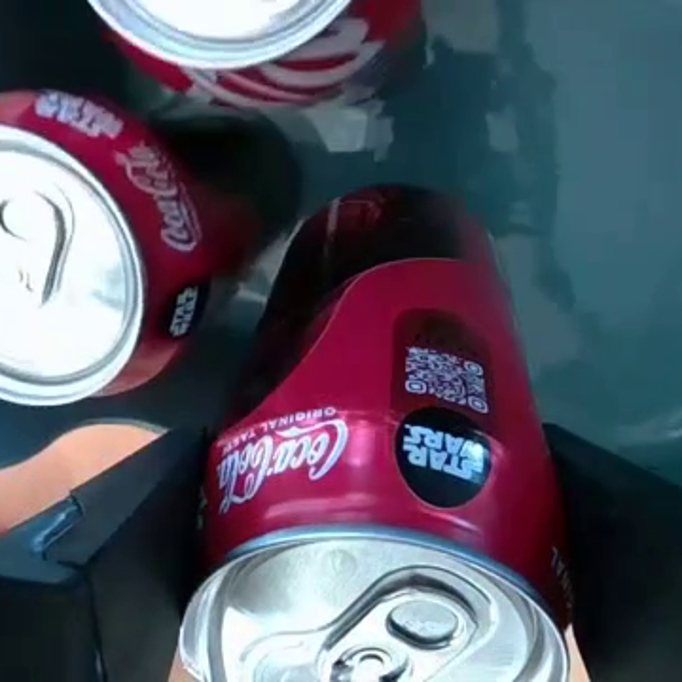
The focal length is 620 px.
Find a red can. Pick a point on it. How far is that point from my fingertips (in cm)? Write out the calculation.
Where the fingertips would meet: at (346, 454), depth ≈ 11.0 cm
Red can: at (383, 455), depth ≈ 7.6 cm
Ahead = object depth − fingertip depth = 7.6 − 11.0 = -3.4 cm
Right of the fingertips ≈ 0.2 cm
Down from the fingertips ≈ -0.6 cm
Total distance = √(ahead² + right² + down²) = √((-3.4)² + 0.2² + (-0.6)²) = 3.5 cm
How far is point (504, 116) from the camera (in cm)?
20.1
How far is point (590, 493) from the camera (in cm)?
8.1
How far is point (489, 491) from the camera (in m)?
0.075
